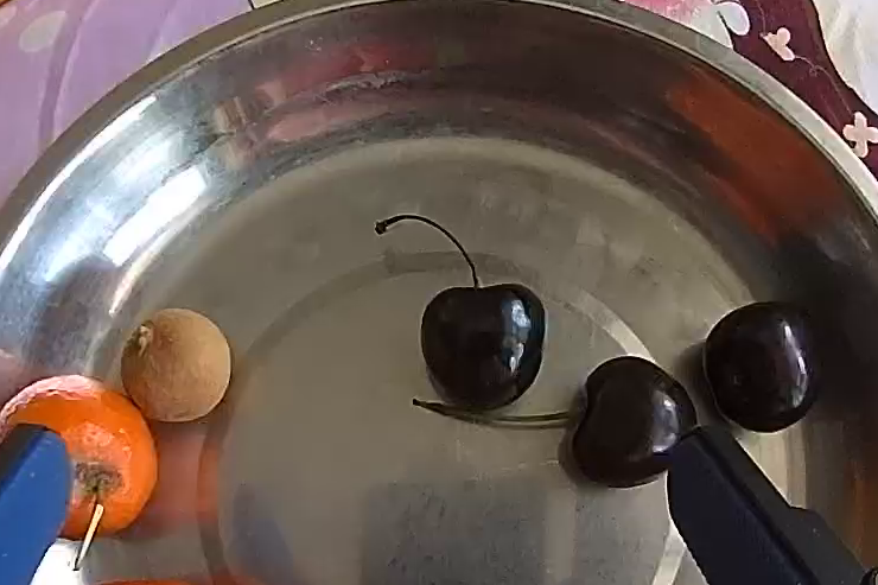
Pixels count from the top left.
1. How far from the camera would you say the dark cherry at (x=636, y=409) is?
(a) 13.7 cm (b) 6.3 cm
a
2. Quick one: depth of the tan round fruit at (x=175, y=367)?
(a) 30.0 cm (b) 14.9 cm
b
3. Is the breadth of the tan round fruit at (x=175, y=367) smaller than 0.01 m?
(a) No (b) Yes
a
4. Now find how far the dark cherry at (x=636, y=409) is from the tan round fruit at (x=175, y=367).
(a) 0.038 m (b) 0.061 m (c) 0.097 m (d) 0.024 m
c
